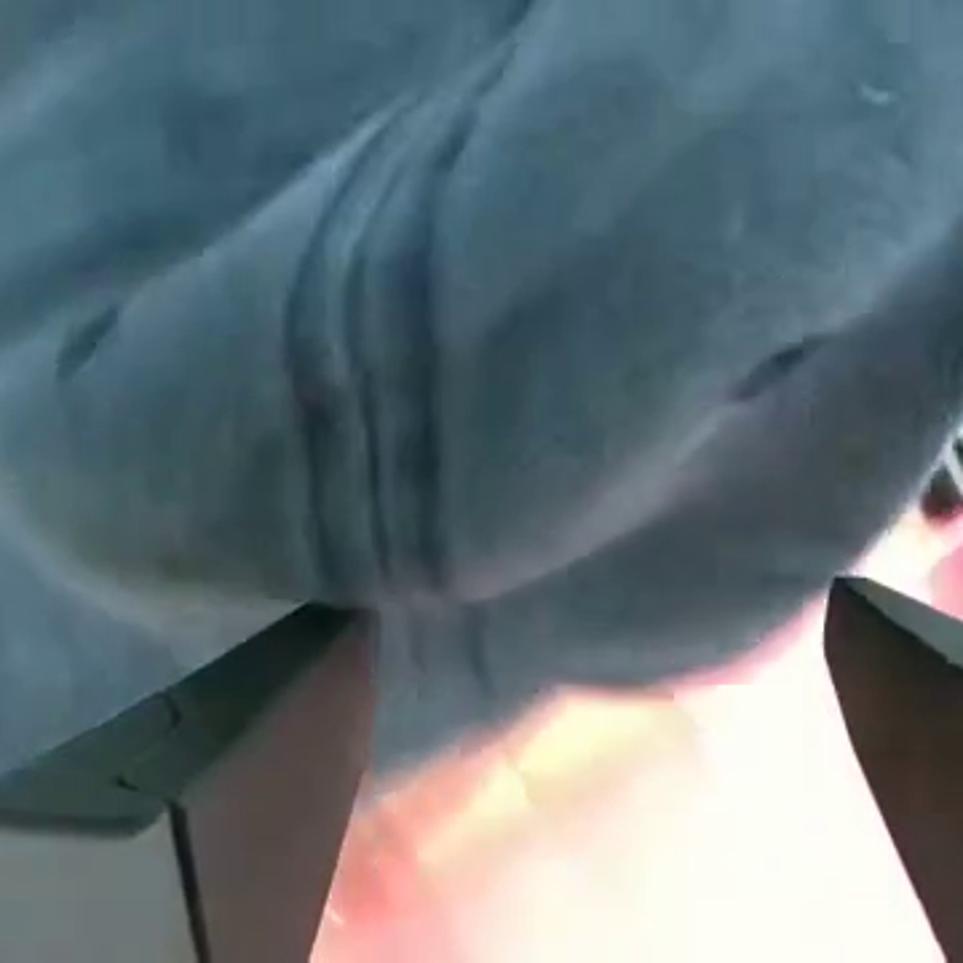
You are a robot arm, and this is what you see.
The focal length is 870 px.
The Euclidean distance from the gripper fingertips to the grey cloth @ (x=472, y=316) is 0.044 metres.
